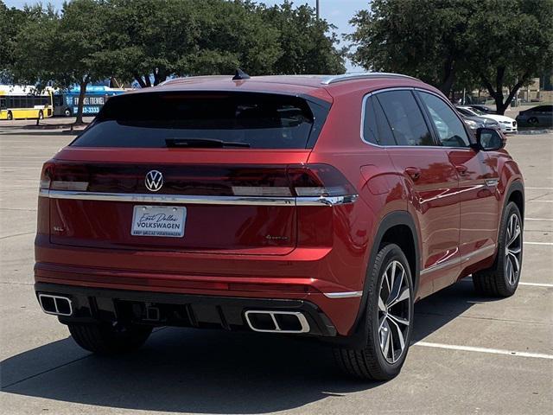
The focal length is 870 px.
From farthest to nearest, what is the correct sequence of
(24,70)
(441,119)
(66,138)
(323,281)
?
(24,70)
(66,138)
(441,119)
(323,281)

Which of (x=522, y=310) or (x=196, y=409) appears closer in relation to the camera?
(x=196, y=409)

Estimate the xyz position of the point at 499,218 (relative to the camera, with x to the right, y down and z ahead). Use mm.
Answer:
(1908, 92, 7441)

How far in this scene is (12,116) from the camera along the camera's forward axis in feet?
247

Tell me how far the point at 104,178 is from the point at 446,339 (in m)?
2.87

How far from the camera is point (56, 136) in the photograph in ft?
160

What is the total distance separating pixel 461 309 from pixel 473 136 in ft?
4.85

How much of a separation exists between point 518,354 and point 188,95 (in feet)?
9.45

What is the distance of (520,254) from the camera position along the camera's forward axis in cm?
810

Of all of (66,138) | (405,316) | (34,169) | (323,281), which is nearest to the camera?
(323,281)

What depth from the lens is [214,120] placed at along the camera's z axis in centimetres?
505

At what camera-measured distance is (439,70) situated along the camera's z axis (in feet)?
175

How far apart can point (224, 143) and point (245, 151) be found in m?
0.16

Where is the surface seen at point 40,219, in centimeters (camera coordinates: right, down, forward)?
(-144, 7, 532)

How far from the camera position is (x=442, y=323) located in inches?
273

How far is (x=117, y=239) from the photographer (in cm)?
497

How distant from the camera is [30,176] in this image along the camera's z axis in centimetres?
2131

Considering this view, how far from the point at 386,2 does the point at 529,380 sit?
4636 cm

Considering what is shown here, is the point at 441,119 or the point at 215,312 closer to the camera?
the point at 215,312

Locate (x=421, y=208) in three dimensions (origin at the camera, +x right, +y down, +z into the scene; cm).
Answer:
(96, 1, 575)

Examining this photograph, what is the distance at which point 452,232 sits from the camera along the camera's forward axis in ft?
21.0

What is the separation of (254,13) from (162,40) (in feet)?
27.1
